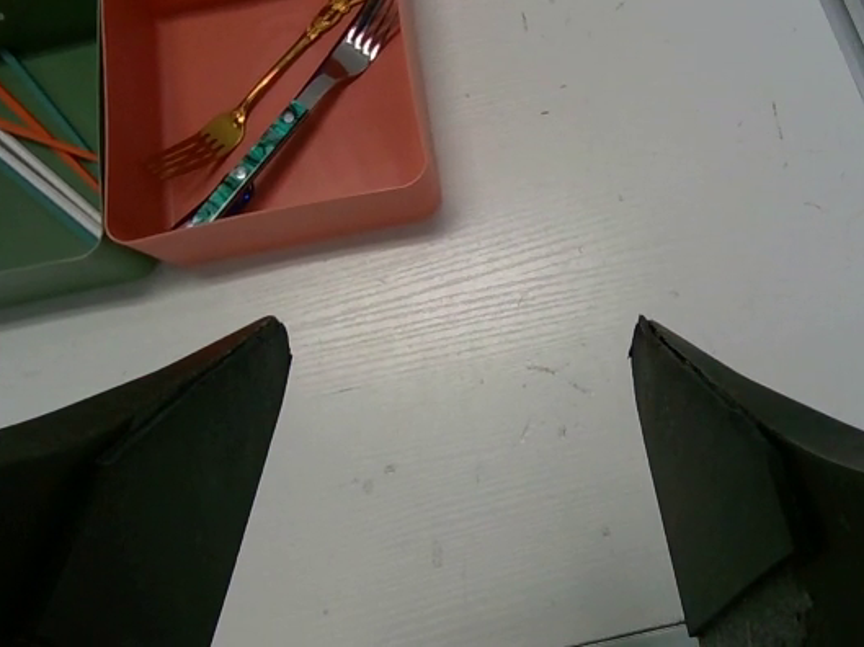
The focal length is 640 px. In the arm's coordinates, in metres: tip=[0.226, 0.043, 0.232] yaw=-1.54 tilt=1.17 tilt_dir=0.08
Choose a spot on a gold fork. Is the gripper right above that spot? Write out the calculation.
Gold fork: pixel (214, 141)
Spot straight below the gripper: (516, 401)
Error right in the picture ≈ -0.196 m
Error up in the picture ≈ 0.166 m
Picture right, in the arm's axes = (cos(yaw), sin(yaw)) = (cos(-1.54), sin(-1.54)) = (0.031, -1.000)
Picture up, in the arm's axes = (-sin(yaw), cos(yaw)) = (1.000, 0.031)
Move = error right * picture right + error up * picture up = -0.196 * (0.031, -1.000) + 0.166 * (1.000, 0.031) = (0.160, 0.201) m
New position = tip + move = (0.226, 0.043) + (0.160, 0.201) = (0.386, 0.244) m
Distance to move = sqrt(0.160^2 + 0.201^2) = 0.257 m
Lined up (within 0.02 m)? 0.257 >= 0.02, so no
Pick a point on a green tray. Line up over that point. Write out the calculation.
Green tray: pixel (36, 10)
Spot straight below the gripper: (516, 401)
Error right in the picture ≈ -0.315 m
Error up in the picture ≈ 0.252 m
Picture right, in the arm's axes = (cos(yaw), sin(yaw)) = (cos(-1.54), sin(-1.54)) = (0.031, -1.000)
Picture up, in the arm's axes = (-sin(yaw), cos(yaw)) = (1.000, 0.031)
Move = error right * picture right + error up * picture up = -0.315 * (0.031, -1.000) + 0.252 * (1.000, 0.031) = (0.242, 0.323) m
New position = tip + move = (0.226, 0.043) + (0.242, 0.323) = (0.468, 0.366) m
Distance to move = sqrt(0.242^2 + 0.323^2) = 0.404 m
Lined up to begin with (within 0.02 m)? 0.404 >= 0.02, so no
